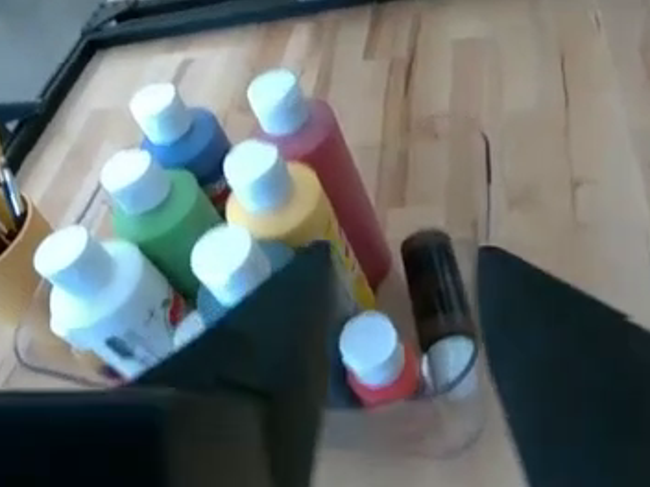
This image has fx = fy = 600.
Can I get the width of the white cap at <277, 102>? 1.0 inches
